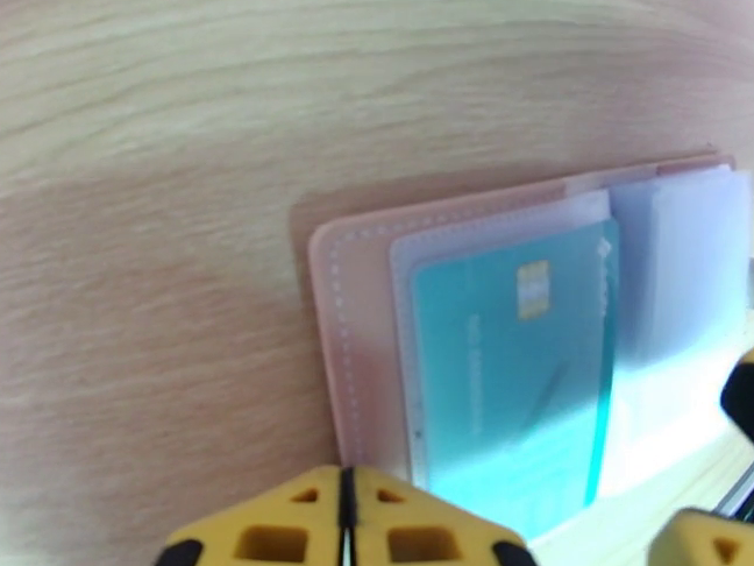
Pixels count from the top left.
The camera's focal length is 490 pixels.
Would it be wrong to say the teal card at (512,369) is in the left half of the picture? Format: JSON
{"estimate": "yes"}
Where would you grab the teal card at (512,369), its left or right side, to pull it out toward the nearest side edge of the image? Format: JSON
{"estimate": "right"}
